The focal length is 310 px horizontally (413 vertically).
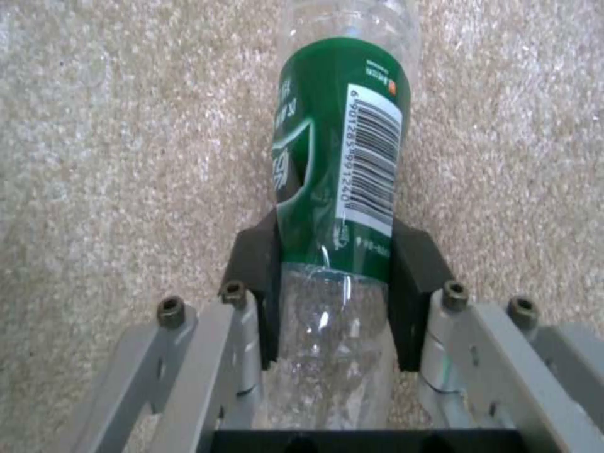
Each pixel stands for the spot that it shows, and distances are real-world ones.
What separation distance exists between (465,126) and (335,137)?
0.134m

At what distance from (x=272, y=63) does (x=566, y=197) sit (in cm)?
19.9

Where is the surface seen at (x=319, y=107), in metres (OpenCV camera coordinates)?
(0.006, -0.030, 0.104)

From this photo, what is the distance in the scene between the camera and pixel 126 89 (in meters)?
0.190

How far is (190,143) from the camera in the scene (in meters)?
0.194

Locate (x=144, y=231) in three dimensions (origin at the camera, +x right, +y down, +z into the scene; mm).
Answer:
(-97, 2, 186)

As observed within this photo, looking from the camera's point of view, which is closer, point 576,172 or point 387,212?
point 387,212

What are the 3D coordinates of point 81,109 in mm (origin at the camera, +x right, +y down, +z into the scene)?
(-137, -54, 186)

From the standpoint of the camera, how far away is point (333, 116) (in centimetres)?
10.3

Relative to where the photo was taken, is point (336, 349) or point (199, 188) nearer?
point (336, 349)

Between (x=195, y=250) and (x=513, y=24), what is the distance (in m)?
0.242

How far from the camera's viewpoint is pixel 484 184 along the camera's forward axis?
0.191 meters

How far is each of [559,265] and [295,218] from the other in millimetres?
180

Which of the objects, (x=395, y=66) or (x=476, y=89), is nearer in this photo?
(x=395, y=66)

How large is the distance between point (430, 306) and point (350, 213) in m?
0.033

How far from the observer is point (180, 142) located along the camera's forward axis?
19.3 centimetres

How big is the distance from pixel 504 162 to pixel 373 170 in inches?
5.32

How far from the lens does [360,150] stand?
0.104m

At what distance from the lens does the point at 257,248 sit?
106 mm

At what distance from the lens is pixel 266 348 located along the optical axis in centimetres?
9.5

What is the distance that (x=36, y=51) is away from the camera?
18.8 cm
